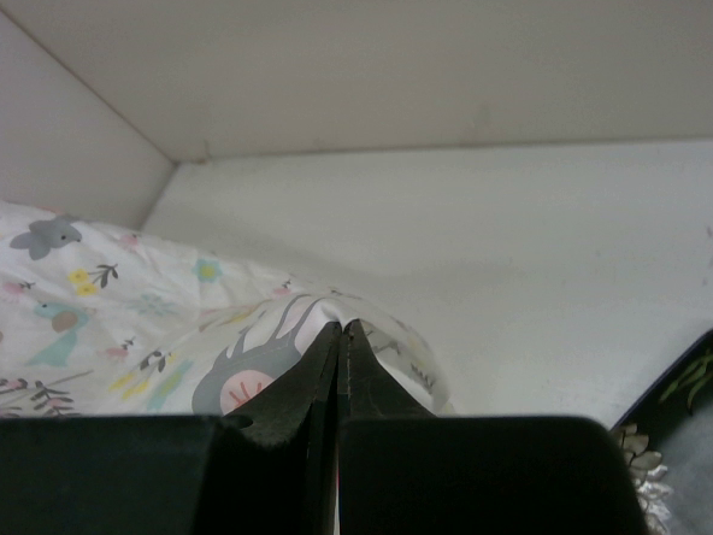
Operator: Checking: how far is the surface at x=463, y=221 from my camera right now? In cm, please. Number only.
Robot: 55.5
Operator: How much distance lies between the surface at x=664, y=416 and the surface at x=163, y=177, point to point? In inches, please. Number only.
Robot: 33.6
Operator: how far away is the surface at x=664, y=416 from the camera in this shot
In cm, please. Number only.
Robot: 36.8
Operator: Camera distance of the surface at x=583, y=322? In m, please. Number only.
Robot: 0.440
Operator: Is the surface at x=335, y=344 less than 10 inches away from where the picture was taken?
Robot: Yes
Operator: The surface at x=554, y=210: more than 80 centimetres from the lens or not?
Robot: No
